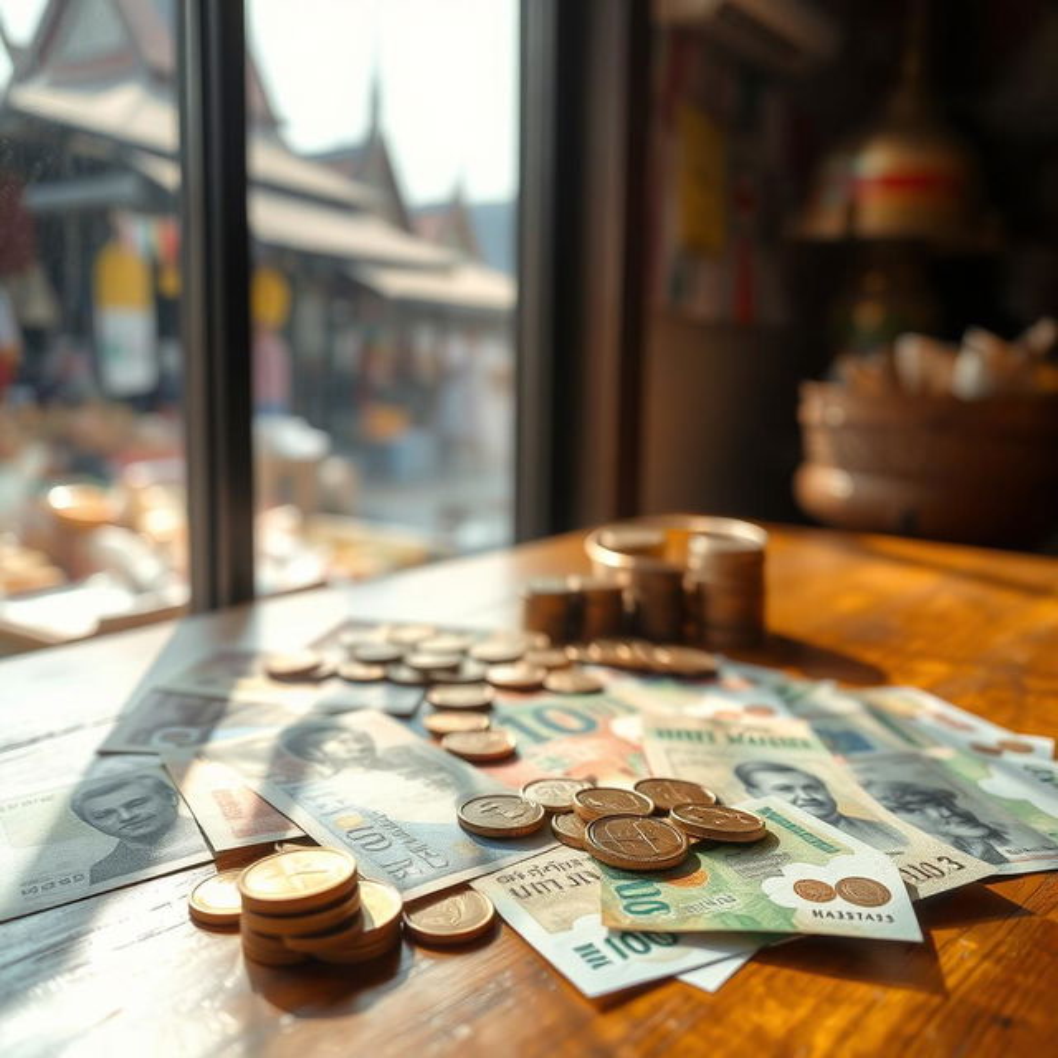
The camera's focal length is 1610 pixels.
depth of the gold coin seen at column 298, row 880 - 34.9cm
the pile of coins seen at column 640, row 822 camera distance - 39.0cm
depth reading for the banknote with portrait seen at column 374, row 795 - 40.9cm
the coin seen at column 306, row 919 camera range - 33.5cm
